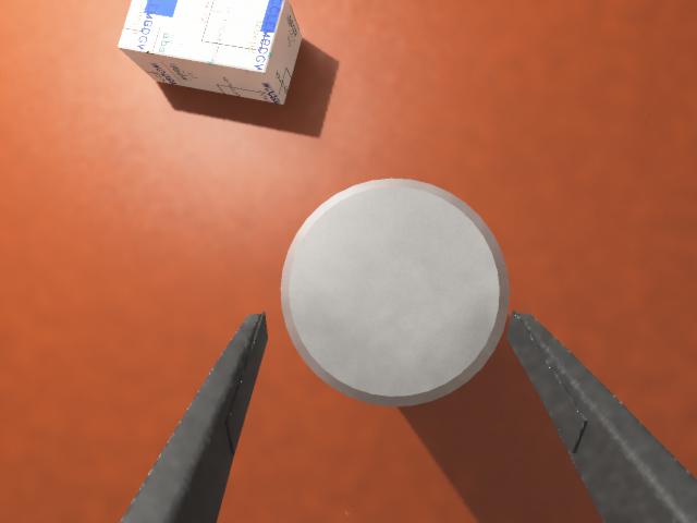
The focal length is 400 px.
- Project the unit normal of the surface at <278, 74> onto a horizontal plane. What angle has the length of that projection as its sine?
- 90°
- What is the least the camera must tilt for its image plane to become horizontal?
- 10°
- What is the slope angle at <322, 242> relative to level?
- 0°
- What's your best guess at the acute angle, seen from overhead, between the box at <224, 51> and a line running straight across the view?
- 14°
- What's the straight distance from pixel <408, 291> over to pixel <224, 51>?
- 184 mm
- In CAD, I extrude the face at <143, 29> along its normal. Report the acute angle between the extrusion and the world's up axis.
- 0°
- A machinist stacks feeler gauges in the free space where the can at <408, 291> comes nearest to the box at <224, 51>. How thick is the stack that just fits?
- 103 mm
